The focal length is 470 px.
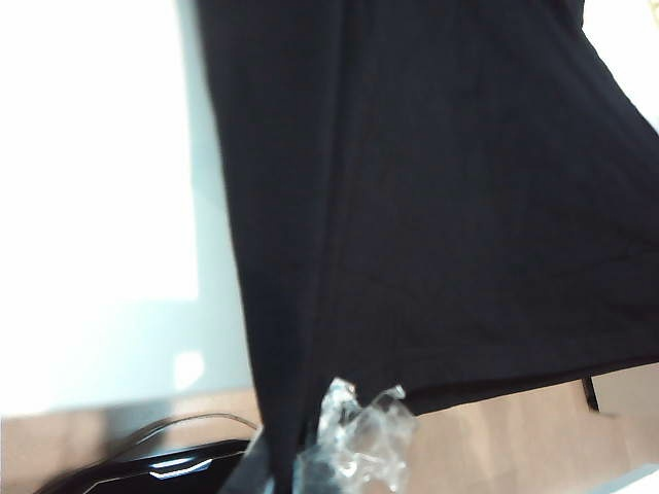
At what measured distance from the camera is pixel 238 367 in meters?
0.259

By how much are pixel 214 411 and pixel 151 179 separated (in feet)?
0.419

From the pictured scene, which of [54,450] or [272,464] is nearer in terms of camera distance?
[272,464]

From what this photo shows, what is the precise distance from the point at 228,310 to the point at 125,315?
0.173 feet

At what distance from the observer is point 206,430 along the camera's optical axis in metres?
0.247

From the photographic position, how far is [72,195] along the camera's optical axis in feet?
0.745

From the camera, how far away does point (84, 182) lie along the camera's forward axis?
231 mm

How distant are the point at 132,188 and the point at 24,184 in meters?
0.047

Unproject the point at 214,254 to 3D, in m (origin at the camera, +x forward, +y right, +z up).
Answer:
(0.262, -0.069, -0.004)

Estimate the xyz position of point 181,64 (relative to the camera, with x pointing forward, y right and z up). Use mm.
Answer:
(269, -90, 105)

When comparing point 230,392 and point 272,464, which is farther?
point 230,392

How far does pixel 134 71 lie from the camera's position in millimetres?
255

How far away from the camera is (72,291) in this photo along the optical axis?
22.0 centimetres

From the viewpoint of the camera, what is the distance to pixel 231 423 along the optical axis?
0.254 metres

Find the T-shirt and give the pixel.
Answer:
(463,206)

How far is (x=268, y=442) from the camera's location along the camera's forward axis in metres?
0.086
